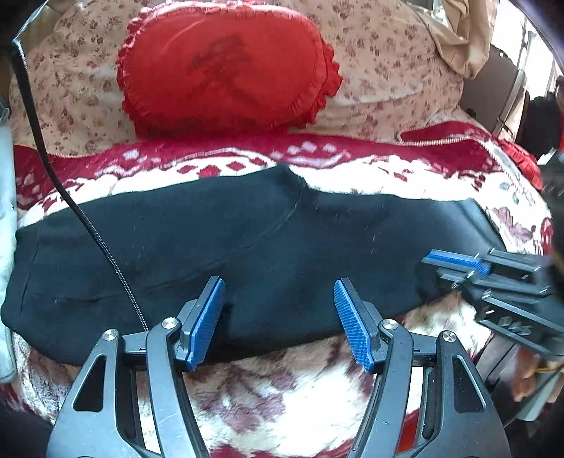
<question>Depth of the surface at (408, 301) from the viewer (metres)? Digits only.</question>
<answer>0.147</answer>
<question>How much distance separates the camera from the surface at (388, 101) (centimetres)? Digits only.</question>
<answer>46.3</answer>
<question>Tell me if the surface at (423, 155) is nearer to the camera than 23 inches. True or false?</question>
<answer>true</answer>
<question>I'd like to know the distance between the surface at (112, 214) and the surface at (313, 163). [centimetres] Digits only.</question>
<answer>23.6</answer>
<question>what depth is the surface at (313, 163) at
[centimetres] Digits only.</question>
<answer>27.2</answer>
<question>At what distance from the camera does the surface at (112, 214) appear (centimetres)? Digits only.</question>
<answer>13.8</answer>
